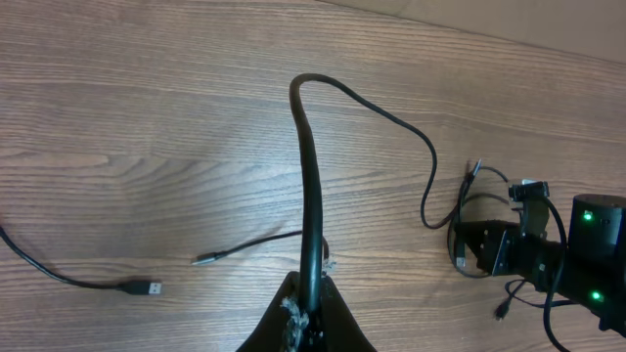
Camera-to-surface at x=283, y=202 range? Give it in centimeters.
44 cm
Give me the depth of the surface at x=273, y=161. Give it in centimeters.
44 cm
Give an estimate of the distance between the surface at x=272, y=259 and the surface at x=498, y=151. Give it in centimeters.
43 cm
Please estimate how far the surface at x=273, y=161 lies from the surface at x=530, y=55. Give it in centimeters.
54 cm
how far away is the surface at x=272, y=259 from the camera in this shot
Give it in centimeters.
43 cm
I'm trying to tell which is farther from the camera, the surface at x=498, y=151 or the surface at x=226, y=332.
the surface at x=498, y=151
